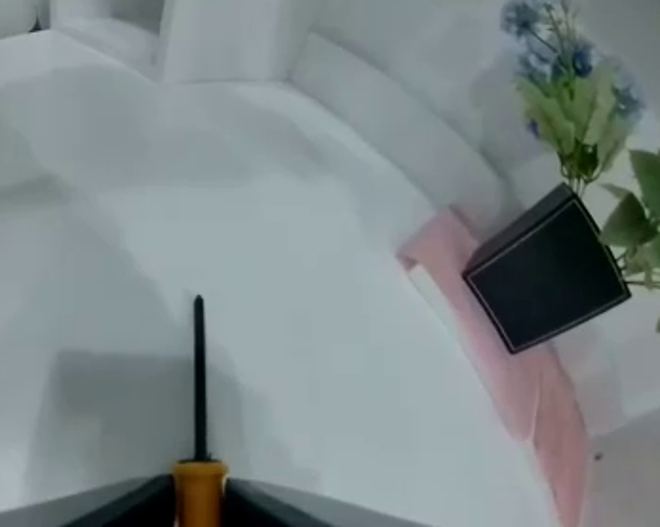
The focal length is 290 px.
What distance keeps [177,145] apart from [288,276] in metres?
0.137

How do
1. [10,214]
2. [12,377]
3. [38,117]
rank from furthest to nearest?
[38,117], [10,214], [12,377]

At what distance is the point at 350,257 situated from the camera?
8.96 inches

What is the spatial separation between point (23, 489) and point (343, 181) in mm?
325

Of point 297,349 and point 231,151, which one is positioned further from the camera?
point 231,151

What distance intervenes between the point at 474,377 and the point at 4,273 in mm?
330

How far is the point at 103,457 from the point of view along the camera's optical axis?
0.069 meters

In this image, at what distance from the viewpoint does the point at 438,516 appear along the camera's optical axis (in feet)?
0.476

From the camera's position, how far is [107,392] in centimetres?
8.4

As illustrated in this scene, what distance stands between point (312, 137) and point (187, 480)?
1.102 ft

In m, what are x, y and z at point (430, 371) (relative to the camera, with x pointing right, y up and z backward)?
(0.076, -0.072, -0.208)

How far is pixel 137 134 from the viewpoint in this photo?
191mm

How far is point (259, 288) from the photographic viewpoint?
6.39 inches

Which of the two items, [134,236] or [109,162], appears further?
[109,162]

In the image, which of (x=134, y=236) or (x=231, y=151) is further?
(x=231, y=151)

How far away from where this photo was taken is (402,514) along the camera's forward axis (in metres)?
0.133

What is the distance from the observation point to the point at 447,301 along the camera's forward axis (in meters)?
0.259

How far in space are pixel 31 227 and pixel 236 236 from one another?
12.2 cm

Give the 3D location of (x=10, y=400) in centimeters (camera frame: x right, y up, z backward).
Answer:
(-12.1, -4.8, -5.6)

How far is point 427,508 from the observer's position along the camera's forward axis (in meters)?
0.144

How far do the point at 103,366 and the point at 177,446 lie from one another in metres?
0.049

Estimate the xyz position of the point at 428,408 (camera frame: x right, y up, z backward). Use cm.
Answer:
(7.2, -9.1, -18.8)

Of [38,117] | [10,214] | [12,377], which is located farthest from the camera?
[38,117]
